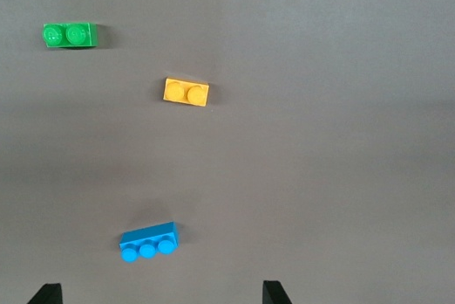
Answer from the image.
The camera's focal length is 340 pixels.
Determine if the green two-stud brick at 59,34 sits right or left of the yellow block at 192,93 in the picture.
(a) right (b) left
-> (b)
In the picture, does the path from the yellow block at 192,93 to the green two-stud brick at 59,34 go down or up?
(a) up (b) down
-> (a)
